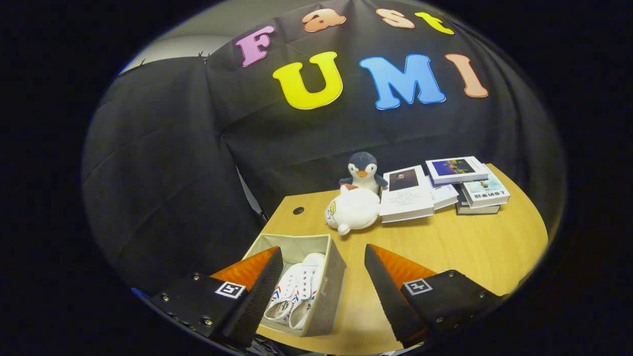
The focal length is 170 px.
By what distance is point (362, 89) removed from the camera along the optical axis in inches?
24.59

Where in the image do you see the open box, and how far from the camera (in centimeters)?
(332,279), 28.5 centimeters

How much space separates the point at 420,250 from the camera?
1.148 feet

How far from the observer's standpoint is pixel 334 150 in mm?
815

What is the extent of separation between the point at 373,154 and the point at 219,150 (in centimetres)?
86.4

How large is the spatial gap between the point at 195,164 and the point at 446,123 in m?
1.28

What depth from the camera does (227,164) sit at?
0.92 metres

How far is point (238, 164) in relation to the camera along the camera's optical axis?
1.01m

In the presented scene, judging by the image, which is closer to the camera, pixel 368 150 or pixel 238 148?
pixel 368 150

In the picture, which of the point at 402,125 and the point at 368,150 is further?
the point at 368,150

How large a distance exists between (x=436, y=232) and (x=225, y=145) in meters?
1.15

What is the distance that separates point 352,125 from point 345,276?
0.70 metres

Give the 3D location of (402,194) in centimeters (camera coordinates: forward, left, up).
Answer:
(49.2, -28.1, -6.2)

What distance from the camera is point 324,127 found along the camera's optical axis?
30.20 inches

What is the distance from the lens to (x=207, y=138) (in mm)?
779

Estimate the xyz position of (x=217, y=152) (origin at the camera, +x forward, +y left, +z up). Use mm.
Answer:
(850, 586, 178)

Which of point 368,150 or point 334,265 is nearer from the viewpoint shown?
point 334,265

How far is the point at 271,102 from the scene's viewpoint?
29.97 inches

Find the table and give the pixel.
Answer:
[464, 249]
